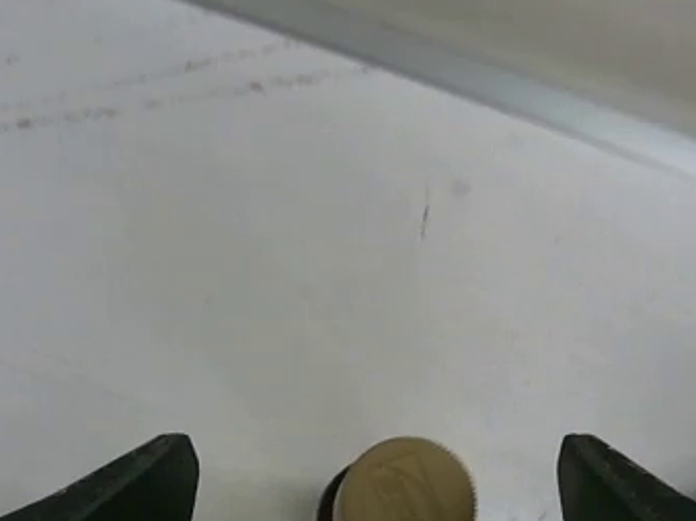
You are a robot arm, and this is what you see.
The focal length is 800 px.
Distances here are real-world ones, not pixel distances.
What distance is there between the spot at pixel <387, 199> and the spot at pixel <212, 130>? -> The straight-line distance between the spot at pixel <387, 199> and the spot at pixel <212, 130> is 8.2 cm.
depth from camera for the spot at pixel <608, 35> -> The spot at pixel <608, 35> has a depth from the camera of 37.0 cm.
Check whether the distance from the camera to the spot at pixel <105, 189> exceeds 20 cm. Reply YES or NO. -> YES
